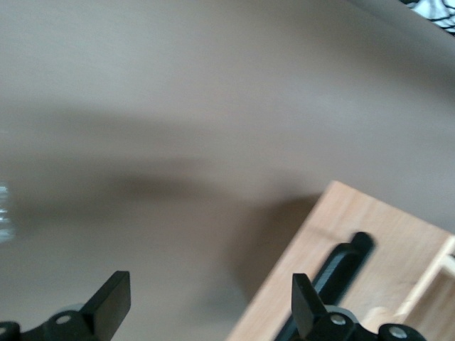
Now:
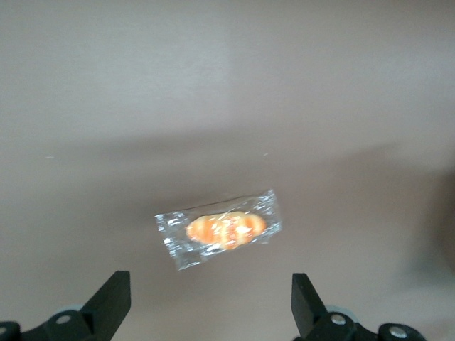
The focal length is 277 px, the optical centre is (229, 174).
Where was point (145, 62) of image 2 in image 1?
out of view
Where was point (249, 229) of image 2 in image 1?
out of view
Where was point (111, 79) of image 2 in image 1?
out of view
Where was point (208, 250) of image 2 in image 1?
out of view
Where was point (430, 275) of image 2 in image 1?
[225, 310]
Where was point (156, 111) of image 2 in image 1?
out of view
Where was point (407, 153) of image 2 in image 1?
[213, 178]
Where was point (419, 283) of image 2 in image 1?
[212, 318]
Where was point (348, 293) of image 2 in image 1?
[122, 325]
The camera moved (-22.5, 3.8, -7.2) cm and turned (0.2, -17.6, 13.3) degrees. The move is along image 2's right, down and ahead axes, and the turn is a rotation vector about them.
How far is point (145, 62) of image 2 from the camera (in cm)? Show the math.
Match in image 1: out of view, so can't triangulate
Estimated depth ≈ 39.9 cm
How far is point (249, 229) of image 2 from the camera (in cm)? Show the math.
Match in image 1: out of view, so can't triangulate
Estimated depth ≈ 47.4 cm
